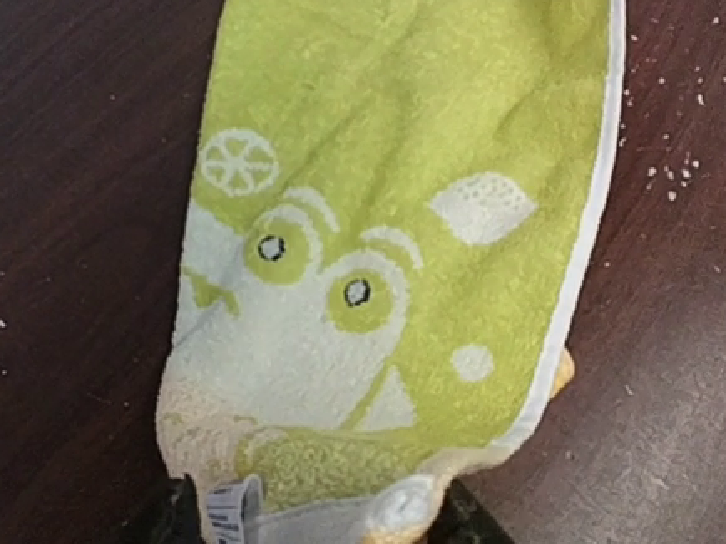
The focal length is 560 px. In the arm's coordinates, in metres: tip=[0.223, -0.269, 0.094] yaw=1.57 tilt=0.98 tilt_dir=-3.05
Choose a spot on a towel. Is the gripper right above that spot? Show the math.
Towel: pixel (414, 107)
Spot straight below the gripper: (348, 514)
Offset right in the picture ≈ 0.032 m
Offset up in the picture ≈ 0.148 m
Picture right, in the arm's axes = (cos(yaw), sin(yaw)) = (cos(1.57), sin(1.57)) = (0.001, 1.000)
Picture up, in the arm's axes = (-sin(yaw), cos(yaw)) = (-1.000, 0.001)
Move = offset right × picture right + offset up × picture up = 0.032 × (0.001, 1.000) + 0.148 × (-1.000, 0.001) = (-0.148, 0.032) m
New position = tip + move = (0.223, -0.269) + (-0.148, 0.032) = (0.075, -0.237) m
Length of the move = √((-0.148)² + 0.032²) = 0.151 m
Lined up (within 0.02 m)? 0.151 ≥ 0.02, so no
